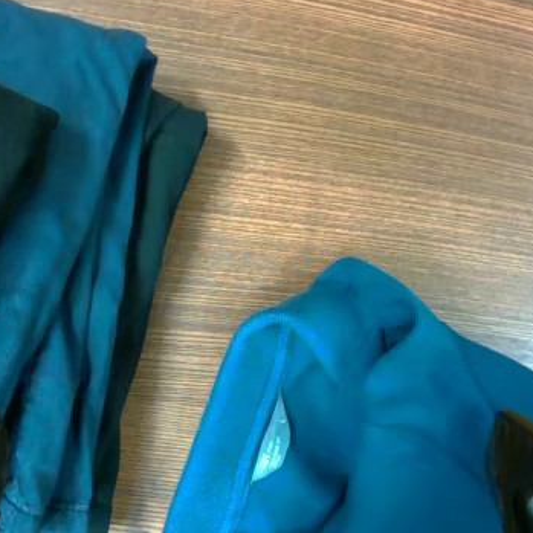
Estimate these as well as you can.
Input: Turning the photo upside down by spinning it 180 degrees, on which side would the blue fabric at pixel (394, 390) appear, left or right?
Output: left
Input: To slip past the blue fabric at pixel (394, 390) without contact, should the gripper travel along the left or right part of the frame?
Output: left
